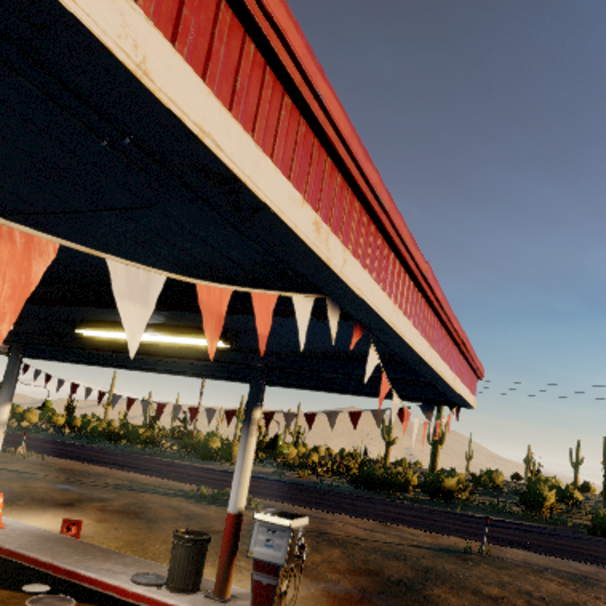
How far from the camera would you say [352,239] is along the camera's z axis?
345 centimetres

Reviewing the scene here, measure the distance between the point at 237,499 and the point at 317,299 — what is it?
508 centimetres

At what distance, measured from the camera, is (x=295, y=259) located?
121 inches

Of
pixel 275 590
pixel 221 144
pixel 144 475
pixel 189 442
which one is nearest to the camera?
pixel 221 144

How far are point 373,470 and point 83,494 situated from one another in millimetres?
17049

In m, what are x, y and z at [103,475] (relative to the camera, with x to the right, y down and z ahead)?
(-8.12, 7.12, 20.56)

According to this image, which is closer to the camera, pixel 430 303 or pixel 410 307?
pixel 410 307

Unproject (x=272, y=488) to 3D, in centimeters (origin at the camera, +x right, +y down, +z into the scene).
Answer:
(-142, 884, 2341)

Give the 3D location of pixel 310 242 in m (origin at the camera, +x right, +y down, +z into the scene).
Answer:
(0.05, -0.31, 2.84)

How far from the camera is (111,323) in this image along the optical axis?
8134 mm

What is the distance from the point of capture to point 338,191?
3.21 meters

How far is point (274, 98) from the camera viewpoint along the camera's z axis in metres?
2.50

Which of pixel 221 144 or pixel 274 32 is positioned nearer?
pixel 221 144

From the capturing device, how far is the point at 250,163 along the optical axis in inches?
89.9

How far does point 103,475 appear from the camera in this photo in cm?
2056

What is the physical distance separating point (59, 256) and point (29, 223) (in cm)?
83

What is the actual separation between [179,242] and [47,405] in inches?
399

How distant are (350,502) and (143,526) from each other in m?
11.3

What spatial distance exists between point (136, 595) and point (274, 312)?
5913 mm

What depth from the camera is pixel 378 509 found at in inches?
816

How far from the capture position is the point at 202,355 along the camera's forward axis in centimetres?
939

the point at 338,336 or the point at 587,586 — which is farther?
the point at 587,586

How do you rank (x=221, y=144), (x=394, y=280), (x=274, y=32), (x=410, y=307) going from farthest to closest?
(x=410, y=307) > (x=394, y=280) > (x=274, y=32) > (x=221, y=144)
